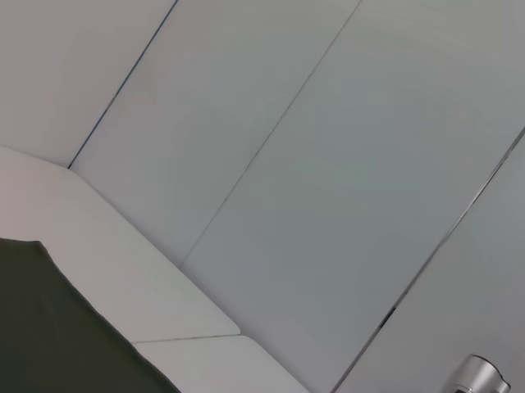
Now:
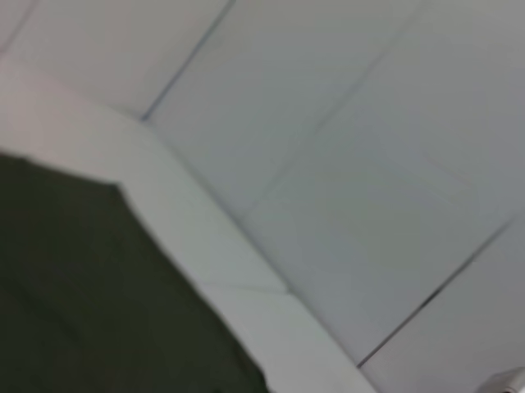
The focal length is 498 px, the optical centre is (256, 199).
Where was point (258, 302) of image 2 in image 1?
[209, 351]
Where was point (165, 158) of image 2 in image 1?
[94, 206]
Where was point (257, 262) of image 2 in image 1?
[205, 306]
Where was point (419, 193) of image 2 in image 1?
[362, 214]
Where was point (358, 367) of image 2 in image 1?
out of view
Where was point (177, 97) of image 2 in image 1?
[102, 141]
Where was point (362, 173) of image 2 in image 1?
[303, 199]
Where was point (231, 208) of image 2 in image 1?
[172, 251]
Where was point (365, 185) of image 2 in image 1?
[307, 211]
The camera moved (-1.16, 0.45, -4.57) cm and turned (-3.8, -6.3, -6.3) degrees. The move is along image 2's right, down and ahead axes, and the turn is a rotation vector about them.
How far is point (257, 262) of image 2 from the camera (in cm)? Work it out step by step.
Match in image 1: (205, 306)
Lens distortion: small
Without the rotation = (205, 306) rotated by (3.8, 6.3, 6.3) degrees = (251, 268)
Parallax in x = 251 - 257 = -6 px, too small to triangulate
Depth ~ 99.1 cm
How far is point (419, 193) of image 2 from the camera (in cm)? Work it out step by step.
Match in image 1: (362, 214)
Lens distortion: small
Without the rotation = (362, 214) rotated by (3.8, 6.3, 6.3) degrees = (420, 196)
Parallax in y = 196 - 193 = 3 px, too small to triangulate
Depth ~ 90.8 cm
